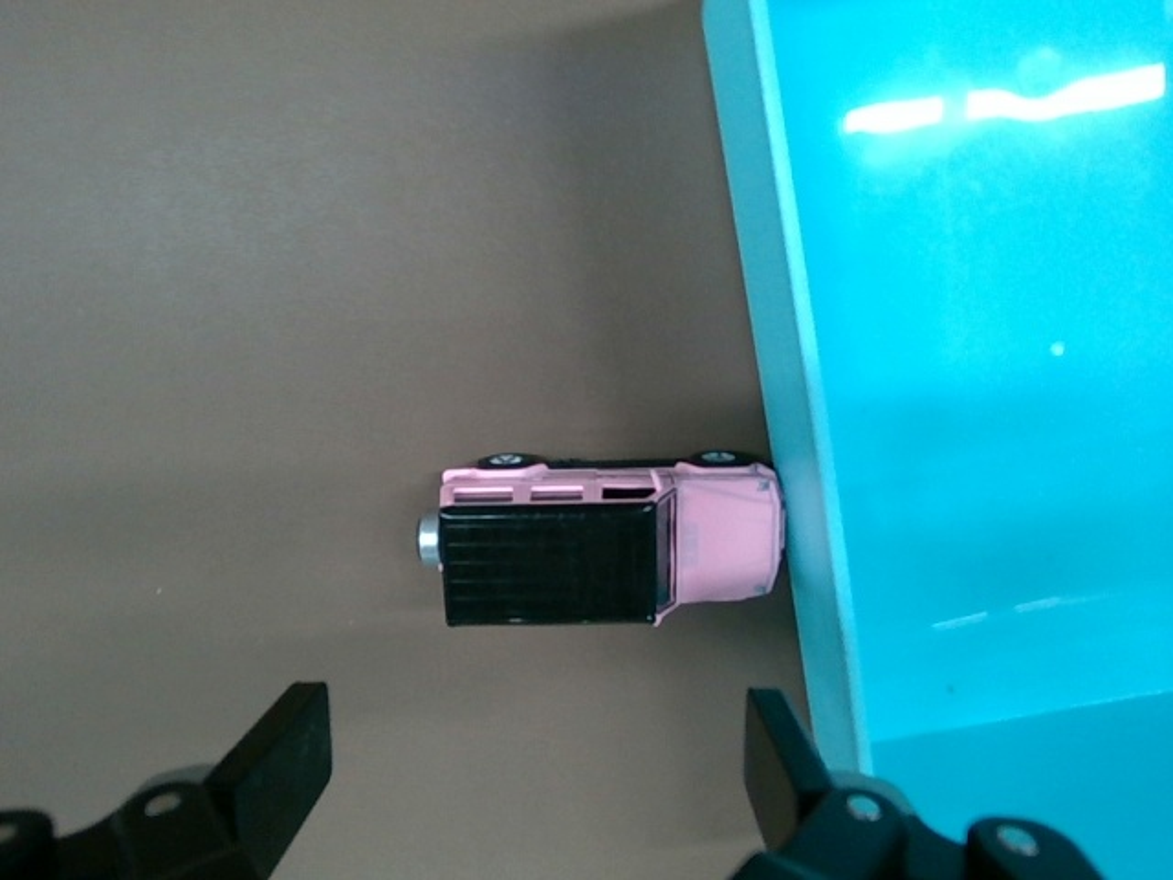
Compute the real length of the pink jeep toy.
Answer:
128 millimeters
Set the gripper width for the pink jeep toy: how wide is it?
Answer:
58 millimeters
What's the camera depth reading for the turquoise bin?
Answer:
255 millimeters
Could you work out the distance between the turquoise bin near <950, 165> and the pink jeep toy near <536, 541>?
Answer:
200 millimeters
